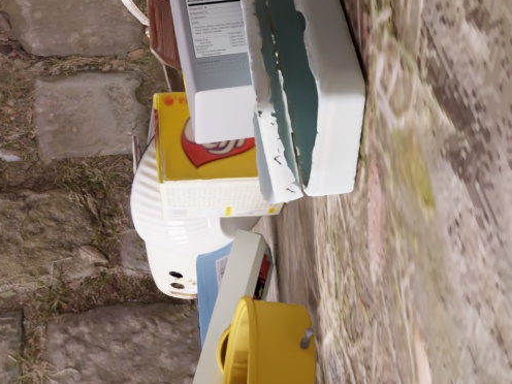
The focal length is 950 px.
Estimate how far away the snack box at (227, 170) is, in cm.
61.7
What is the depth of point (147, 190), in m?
0.92
